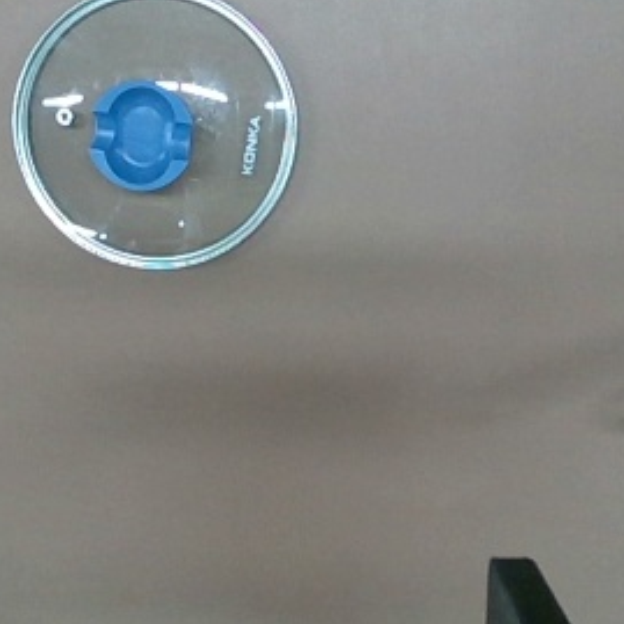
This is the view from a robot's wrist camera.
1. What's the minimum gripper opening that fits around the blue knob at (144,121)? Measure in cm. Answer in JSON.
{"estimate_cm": 5}
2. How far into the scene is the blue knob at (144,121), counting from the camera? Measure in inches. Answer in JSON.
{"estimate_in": 20}
